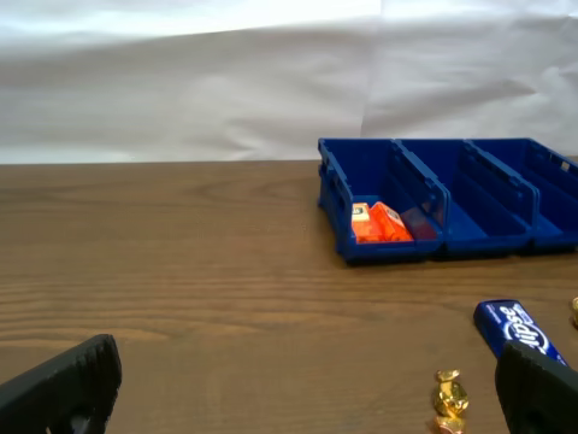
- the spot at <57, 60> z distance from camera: 20 in.
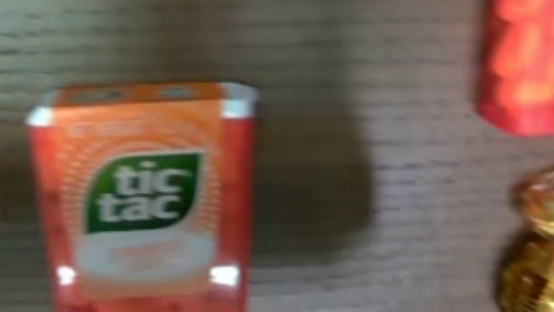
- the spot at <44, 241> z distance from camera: 5 in.
